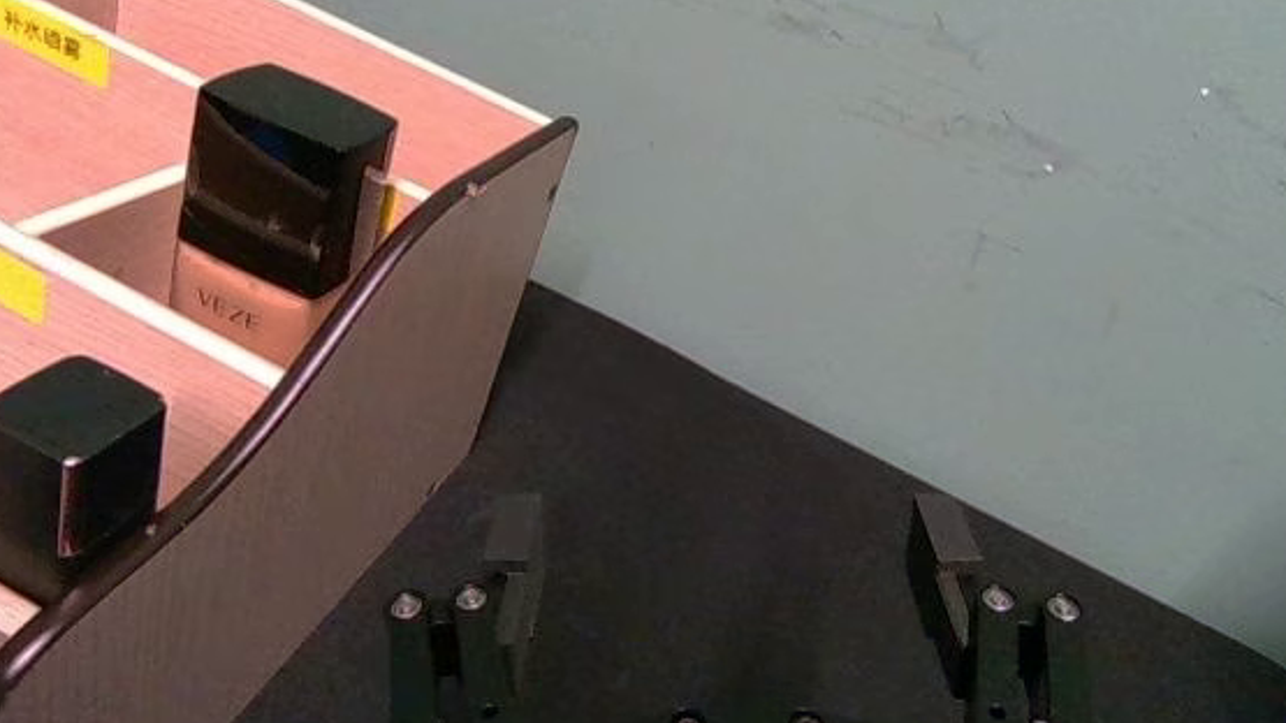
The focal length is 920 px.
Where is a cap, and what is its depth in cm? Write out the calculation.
Position in the image: (286, 147)
Edge pixels: (265, 278), (303, 78)
Size in the image = √((303 − 265)² + (278 − 78)²) = 204 px
Physical size ≈ 4.7 cm
Distance from the camera = focal length × physical size / size in the image = 920 × 4.7 / 204 = 21.2 cm
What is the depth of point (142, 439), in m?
0.15
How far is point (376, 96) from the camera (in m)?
0.29
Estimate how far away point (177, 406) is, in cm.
19.6
